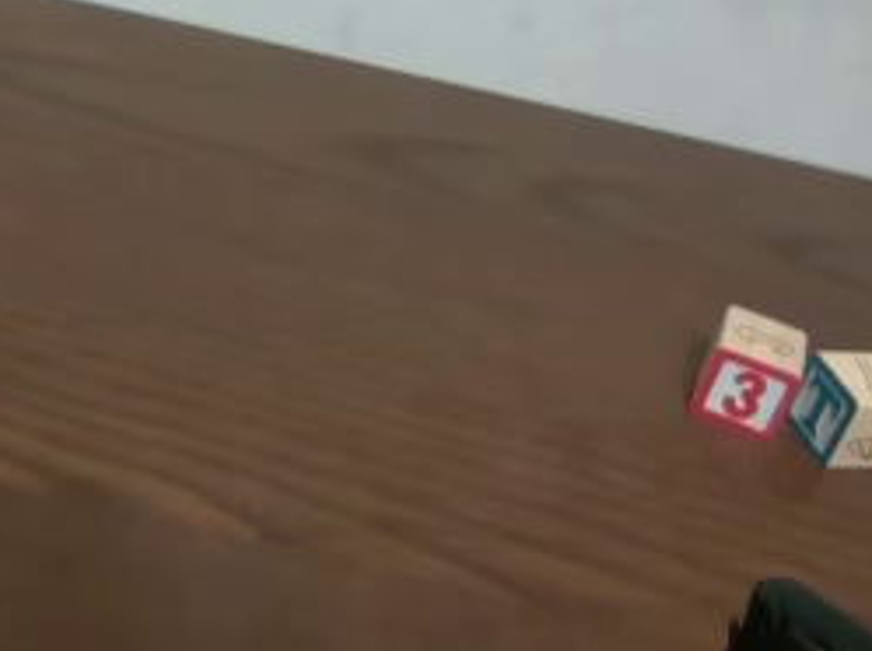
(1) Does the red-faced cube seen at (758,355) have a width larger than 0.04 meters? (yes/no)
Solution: No.
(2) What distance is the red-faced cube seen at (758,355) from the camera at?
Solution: 39.1 centimeters.
